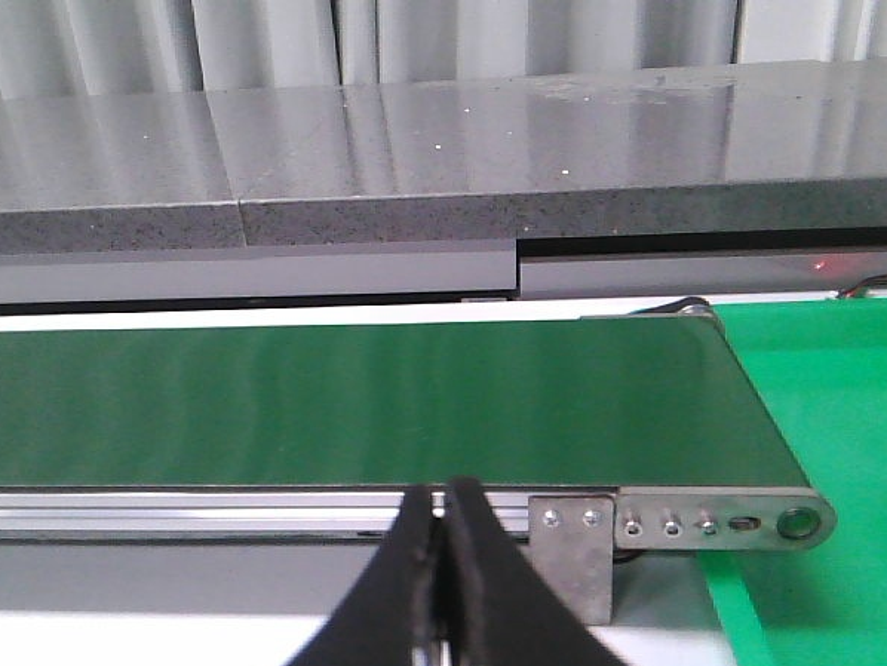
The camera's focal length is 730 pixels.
**Question:** Distance the end effector must still advance to draw level with the green tray at pixel <818, 622>? A rough figure will do.
**Answer:** About 15 centimetres

**Question:** Do we move right or left to line up with the green tray at pixel <818, 622>?
**Answer:** Right

**Question:** Tell me whether the hand should shift up or down, as the wrist camera sees it, to point at the green tray at pixel <818, 622>.
**Answer:** Down

